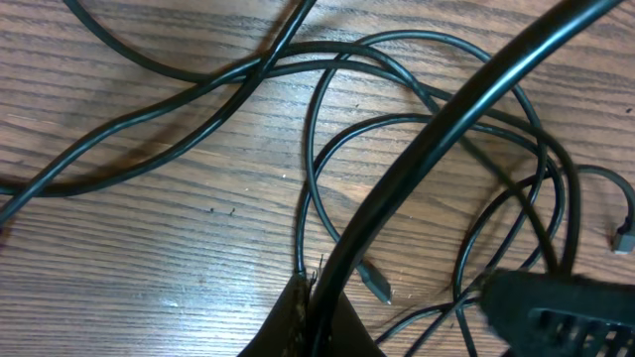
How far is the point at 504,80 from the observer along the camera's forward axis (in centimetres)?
5.0

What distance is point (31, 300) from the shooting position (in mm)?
151

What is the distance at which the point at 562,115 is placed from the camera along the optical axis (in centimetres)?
19.3

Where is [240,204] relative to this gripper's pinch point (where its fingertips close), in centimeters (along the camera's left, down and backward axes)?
(3.8, -2.1, -6.6)

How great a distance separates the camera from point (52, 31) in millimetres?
123

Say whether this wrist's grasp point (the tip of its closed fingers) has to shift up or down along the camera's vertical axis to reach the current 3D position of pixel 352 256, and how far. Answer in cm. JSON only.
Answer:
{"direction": "up", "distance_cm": 1.8}

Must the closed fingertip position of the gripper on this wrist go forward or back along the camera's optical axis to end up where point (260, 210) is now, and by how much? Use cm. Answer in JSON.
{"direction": "forward", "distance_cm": 7.0}

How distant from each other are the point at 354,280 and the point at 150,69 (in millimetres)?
152

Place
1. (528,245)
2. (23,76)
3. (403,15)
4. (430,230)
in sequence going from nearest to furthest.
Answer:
(23,76)
(403,15)
(430,230)
(528,245)

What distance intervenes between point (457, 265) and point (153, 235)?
17.9 centimetres

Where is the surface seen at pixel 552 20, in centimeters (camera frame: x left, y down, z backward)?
(-3.5, -2.4, -4.8)

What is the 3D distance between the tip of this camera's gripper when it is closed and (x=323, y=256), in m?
0.087

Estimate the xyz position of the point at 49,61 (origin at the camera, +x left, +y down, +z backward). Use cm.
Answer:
(10.6, -4.6, -12.6)

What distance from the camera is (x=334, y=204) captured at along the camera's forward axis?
17.4cm

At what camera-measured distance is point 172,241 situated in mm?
159

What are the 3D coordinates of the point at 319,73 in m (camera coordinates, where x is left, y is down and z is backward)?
(-0.001, -0.050, -0.152)

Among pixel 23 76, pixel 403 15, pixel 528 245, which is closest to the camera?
pixel 23 76

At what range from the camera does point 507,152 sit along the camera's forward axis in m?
0.191

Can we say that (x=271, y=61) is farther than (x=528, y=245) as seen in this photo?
No

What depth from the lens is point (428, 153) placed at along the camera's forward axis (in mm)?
55

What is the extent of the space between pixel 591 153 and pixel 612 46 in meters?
0.065

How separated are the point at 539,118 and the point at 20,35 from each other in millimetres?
254

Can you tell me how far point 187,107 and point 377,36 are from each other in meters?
0.094

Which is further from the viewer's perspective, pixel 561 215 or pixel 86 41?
pixel 561 215

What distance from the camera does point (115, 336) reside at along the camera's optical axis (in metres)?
0.167

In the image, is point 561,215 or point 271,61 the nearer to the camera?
point 271,61

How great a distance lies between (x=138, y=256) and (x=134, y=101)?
0.244 feet
